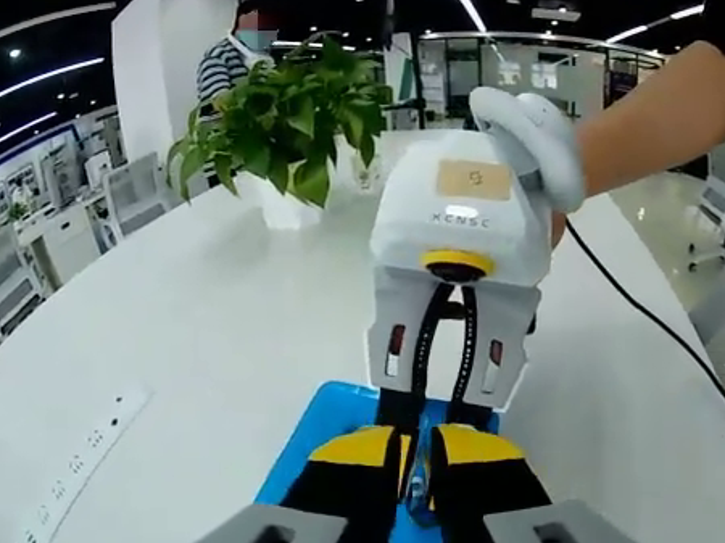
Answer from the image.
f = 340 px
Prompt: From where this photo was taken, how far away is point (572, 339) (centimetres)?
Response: 28.7 cm

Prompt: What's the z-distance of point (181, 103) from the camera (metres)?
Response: 2.442 m

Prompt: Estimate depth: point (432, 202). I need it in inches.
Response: 4.2 in

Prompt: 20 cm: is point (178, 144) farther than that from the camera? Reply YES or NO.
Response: YES

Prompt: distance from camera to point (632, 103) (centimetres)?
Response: 15.5 cm

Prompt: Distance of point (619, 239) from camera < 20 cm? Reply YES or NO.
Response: NO

